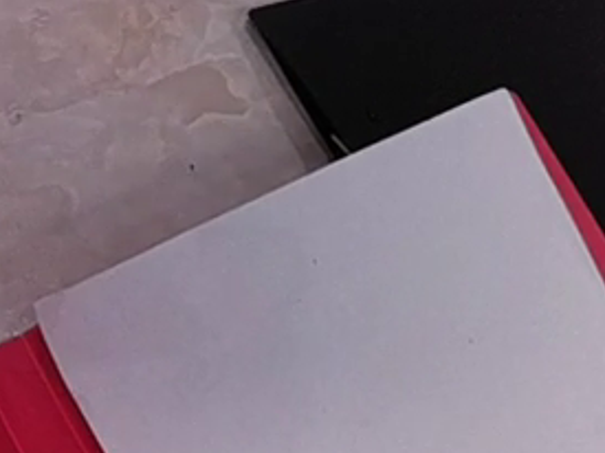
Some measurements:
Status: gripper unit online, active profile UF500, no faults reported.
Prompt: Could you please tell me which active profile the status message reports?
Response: The active profile is UF500.

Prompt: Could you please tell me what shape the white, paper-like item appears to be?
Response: Rectangular, partly out of view

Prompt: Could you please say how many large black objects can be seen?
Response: Just one

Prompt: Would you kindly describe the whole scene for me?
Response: A blank white sheet or page lies at an angle over something red, which shows at its left and right edges. Behind it, at the upper right, is a dark, flat object. Everything rests on a mottled, greyish-pink surface that looks like stone.

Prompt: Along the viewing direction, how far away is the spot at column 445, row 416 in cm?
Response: 27.7

